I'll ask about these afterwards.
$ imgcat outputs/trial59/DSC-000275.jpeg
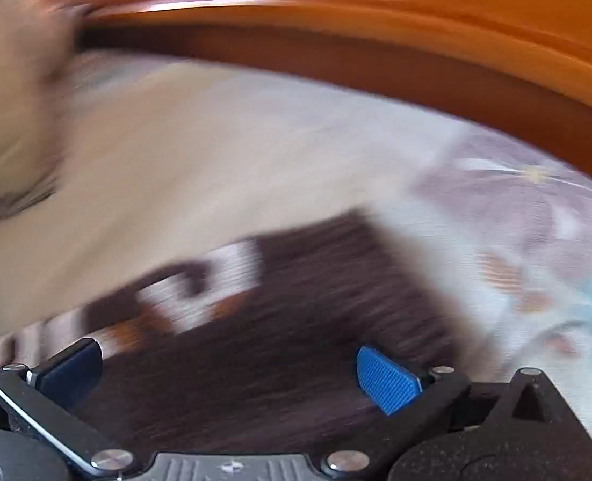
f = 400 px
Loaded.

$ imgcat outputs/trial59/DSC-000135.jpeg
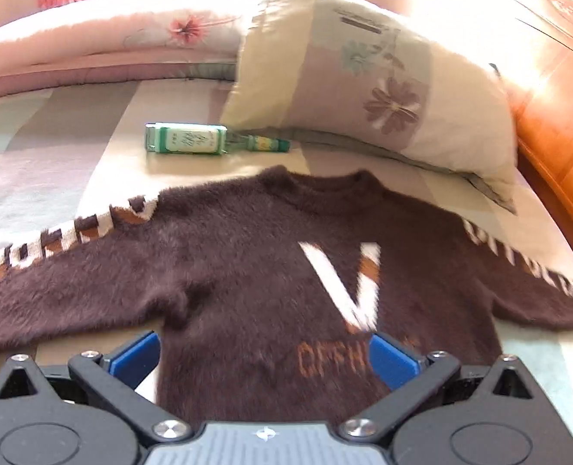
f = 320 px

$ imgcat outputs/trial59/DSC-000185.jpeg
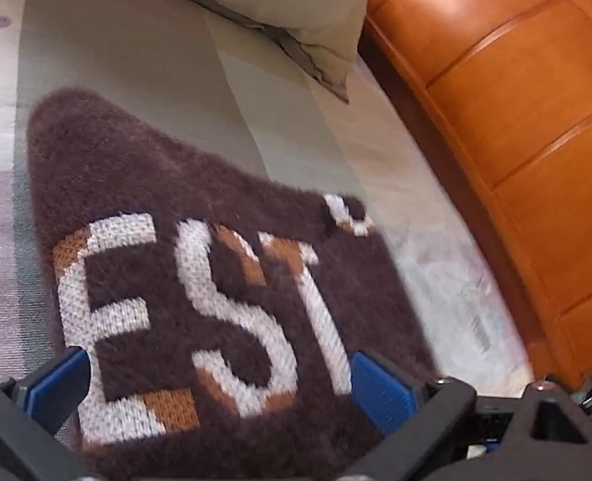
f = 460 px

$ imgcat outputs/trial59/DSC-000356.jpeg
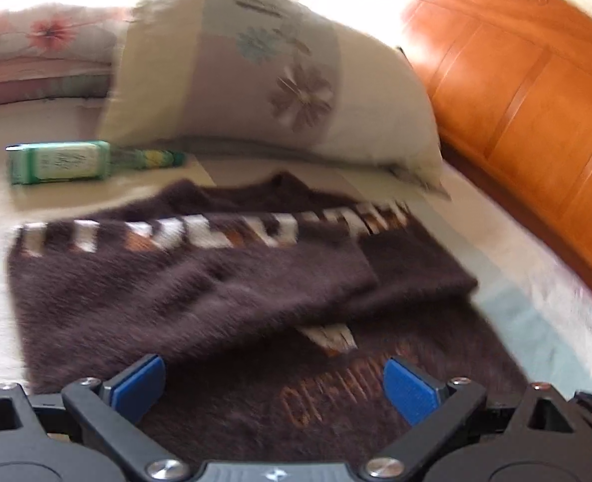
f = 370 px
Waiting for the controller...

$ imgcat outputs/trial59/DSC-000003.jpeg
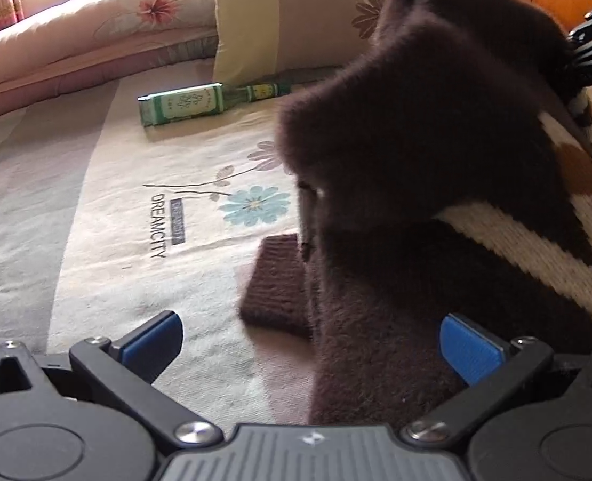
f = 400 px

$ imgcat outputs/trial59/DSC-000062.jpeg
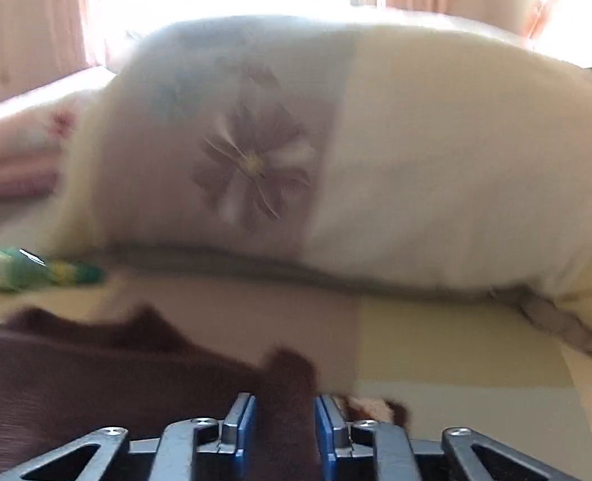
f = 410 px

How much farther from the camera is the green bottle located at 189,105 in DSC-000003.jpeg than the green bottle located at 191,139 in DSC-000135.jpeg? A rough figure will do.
8 centimetres.
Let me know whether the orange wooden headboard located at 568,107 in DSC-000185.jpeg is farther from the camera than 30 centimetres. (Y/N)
Y.
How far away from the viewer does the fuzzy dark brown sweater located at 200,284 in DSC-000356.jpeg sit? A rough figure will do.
31 centimetres.
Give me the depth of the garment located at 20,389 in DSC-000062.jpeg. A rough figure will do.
22 centimetres.
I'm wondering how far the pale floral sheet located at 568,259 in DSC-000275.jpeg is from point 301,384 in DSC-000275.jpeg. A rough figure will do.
15 centimetres.
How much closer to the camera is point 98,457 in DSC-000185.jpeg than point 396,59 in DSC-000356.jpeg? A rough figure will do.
53 centimetres.
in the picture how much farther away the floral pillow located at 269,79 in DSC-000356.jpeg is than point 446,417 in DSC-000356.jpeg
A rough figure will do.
45 centimetres.
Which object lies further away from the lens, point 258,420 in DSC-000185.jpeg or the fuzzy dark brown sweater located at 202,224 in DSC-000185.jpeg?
The fuzzy dark brown sweater located at 202,224 in DSC-000185.jpeg.
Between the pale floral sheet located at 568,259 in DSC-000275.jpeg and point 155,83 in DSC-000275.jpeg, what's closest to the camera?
The pale floral sheet located at 568,259 in DSC-000275.jpeg.
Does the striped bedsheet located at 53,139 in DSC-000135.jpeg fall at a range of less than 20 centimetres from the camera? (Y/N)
N.
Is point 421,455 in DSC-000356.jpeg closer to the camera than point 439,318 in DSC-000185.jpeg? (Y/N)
Y.
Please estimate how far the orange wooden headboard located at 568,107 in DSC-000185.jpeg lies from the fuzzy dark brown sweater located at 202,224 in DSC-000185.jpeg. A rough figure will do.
81 centimetres.
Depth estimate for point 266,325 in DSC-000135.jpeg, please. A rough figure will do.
33 centimetres.
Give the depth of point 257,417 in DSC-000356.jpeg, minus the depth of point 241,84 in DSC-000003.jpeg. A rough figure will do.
-39 centimetres.
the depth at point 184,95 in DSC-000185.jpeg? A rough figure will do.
44 centimetres.
